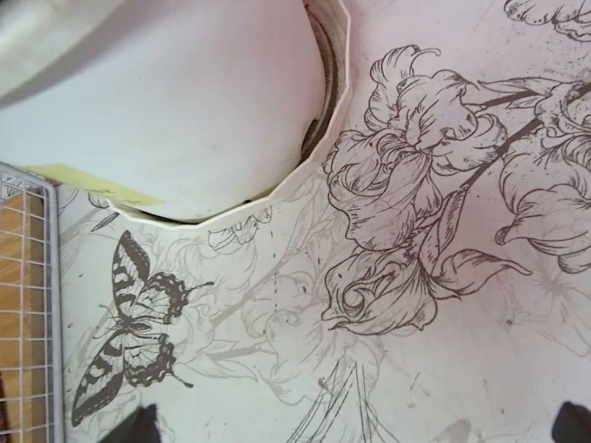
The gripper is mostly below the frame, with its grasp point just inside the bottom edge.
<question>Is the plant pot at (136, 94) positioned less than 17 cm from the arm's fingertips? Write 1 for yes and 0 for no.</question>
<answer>1</answer>
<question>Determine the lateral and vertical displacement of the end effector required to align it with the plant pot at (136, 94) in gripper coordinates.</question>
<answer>6.4 cm left, then 6.0 cm up</answer>
